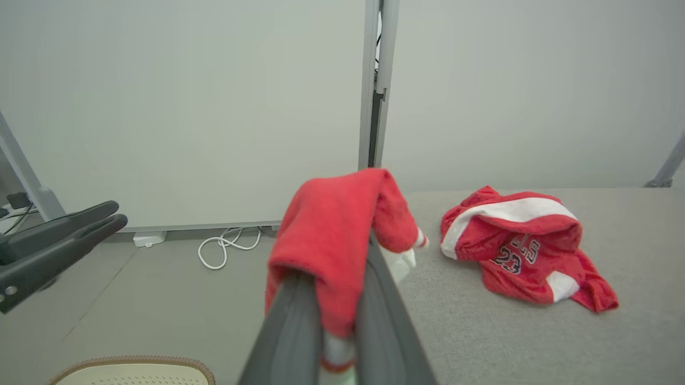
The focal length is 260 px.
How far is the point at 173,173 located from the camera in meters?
0.761

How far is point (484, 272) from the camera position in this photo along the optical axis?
1.008 ft

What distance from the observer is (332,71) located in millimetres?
652

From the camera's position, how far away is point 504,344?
0.244 m

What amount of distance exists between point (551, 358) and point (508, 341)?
0.123 feet

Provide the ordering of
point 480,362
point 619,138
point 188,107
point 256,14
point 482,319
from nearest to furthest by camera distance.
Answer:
point 480,362, point 482,319, point 256,14, point 188,107, point 619,138

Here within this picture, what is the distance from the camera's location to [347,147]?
0.763 metres

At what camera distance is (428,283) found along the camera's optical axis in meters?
0.313

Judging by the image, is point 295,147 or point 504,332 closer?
point 504,332

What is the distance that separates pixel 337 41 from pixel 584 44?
61.8 cm

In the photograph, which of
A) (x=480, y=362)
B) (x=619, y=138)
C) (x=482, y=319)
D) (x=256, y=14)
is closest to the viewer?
(x=480, y=362)

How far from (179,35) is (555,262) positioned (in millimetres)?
794

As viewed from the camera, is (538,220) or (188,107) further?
(188,107)

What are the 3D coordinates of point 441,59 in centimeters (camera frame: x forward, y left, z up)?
(64.1, -25.2, 32.7)

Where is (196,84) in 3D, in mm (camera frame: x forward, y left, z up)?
(641, 355, 265)

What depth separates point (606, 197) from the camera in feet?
1.553

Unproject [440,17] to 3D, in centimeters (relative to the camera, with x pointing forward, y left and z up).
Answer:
(59.1, -23.2, 40.2)

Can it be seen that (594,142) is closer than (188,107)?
No

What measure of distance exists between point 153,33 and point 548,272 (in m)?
0.836

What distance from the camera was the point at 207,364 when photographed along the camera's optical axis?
1.865ft

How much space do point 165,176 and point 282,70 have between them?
1.543 feet

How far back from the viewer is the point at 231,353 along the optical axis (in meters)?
0.593

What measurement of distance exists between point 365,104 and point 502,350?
605mm
